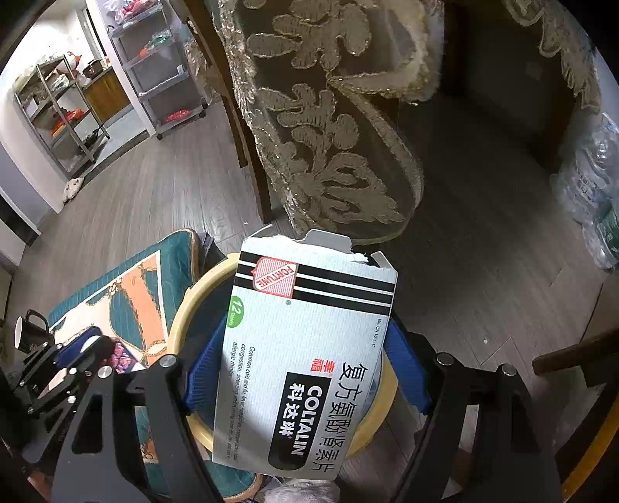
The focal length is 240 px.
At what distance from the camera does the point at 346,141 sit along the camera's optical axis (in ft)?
0.400

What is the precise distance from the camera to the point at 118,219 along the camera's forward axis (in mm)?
819

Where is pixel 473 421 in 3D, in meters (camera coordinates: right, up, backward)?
(0.362, -0.364, -0.319)

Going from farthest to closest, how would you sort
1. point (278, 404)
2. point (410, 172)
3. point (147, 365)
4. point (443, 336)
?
point (443, 336) > point (147, 365) > point (410, 172) > point (278, 404)

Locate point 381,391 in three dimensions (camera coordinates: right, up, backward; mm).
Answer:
(71, -130, -190)

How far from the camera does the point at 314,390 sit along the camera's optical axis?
0.092 m

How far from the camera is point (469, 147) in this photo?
0.713 m

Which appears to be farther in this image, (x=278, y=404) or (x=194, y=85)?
(x=194, y=85)

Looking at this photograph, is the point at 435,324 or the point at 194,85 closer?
the point at 435,324

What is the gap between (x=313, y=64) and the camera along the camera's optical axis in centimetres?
8.5

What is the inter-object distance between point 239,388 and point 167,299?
10.96 inches

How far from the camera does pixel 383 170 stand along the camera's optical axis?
0.426 feet

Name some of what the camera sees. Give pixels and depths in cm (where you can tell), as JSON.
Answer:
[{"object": "dark mug", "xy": [27, 332]}, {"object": "torn-open white medicine box", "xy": [305, 360], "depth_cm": 9.3}]

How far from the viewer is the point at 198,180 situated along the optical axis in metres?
0.822

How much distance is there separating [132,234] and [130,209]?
0.580ft

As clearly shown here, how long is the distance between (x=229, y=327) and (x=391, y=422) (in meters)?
0.450

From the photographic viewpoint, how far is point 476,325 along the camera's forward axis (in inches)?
16.72

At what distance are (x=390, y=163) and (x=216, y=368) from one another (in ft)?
0.447
